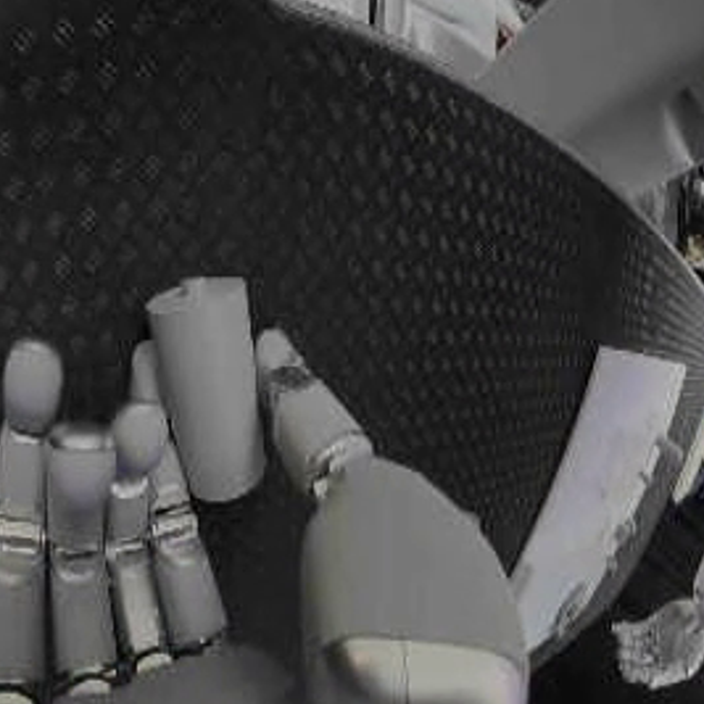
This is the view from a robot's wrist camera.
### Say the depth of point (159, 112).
9.5 cm

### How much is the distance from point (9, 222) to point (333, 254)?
11.7 cm

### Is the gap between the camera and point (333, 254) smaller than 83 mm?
No

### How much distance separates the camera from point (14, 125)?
7.0 cm

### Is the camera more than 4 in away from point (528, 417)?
Yes

